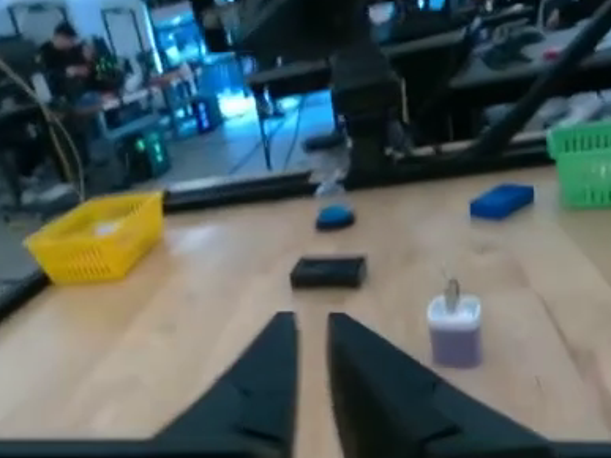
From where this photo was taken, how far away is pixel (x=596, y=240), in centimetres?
approx. 44 centimetres

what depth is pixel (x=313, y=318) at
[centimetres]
approx. 40 centimetres

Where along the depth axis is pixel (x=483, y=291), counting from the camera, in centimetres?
approx. 39 centimetres

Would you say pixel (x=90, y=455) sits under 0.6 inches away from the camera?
no

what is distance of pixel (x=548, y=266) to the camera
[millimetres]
approx. 413 millimetres

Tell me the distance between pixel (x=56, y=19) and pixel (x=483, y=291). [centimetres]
approx. 478 centimetres

